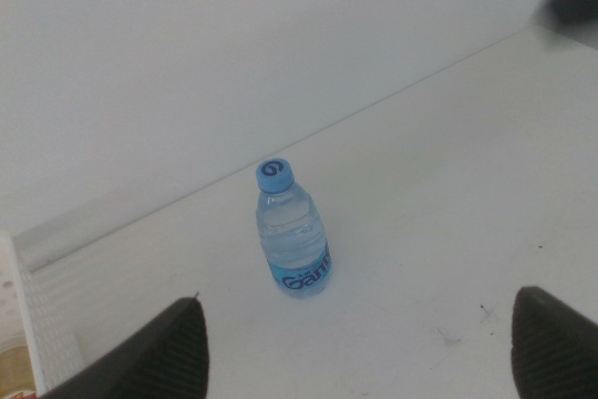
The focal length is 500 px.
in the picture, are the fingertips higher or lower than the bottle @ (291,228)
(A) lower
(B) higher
(A) lower
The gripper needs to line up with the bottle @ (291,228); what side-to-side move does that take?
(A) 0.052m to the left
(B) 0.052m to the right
(A) 0.052m to the left
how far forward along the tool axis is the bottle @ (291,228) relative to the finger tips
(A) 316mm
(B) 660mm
(A) 316mm
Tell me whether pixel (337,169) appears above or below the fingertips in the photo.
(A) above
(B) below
(A) above
